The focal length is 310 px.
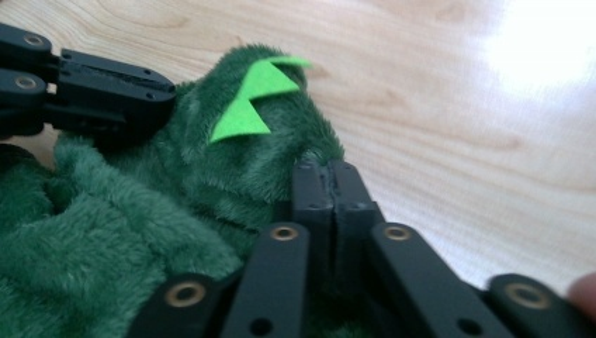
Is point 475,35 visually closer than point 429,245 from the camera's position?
No

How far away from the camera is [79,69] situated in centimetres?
9.7

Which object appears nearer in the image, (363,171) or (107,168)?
(107,168)

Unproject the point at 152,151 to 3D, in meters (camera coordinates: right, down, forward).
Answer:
(-0.052, -0.006, 0.110)

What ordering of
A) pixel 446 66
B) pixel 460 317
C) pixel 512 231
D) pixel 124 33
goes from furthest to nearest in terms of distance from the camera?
pixel 124 33 → pixel 446 66 → pixel 512 231 → pixel 460 317

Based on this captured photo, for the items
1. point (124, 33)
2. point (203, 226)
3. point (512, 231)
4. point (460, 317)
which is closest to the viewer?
point (460, 317)

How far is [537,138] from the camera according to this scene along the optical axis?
115 millimetres

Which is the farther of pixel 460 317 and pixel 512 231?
pixel 512 231

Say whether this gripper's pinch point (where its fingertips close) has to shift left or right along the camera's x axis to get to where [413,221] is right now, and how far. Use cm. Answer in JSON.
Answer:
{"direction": "right", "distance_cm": 3.3}

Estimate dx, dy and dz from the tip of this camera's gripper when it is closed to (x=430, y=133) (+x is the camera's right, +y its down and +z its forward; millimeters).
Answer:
(45, -21, 11)

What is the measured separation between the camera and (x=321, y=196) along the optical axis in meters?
0.08

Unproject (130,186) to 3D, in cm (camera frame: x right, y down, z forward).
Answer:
(-4.7, 0.5, 8.5)

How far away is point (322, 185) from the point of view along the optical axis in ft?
0.27

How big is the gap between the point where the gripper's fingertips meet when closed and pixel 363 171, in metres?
0.02

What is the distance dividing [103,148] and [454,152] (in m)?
0.13

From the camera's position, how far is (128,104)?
0.10 meters

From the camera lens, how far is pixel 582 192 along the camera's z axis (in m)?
0.10

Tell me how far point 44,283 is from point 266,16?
0.15 m

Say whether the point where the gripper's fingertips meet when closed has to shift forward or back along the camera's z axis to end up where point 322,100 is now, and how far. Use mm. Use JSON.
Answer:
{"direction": "forward", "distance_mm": 26}

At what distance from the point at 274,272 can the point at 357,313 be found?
1.23 inches

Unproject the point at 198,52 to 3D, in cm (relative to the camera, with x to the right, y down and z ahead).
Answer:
(-5.4, -6.3, 16.6)

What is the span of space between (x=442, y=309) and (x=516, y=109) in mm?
109

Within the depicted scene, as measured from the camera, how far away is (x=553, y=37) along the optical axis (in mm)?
134

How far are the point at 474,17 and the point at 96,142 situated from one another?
6.77 inches

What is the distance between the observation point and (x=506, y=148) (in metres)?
0.12

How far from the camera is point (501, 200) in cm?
10.7

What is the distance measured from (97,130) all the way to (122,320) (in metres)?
0.06
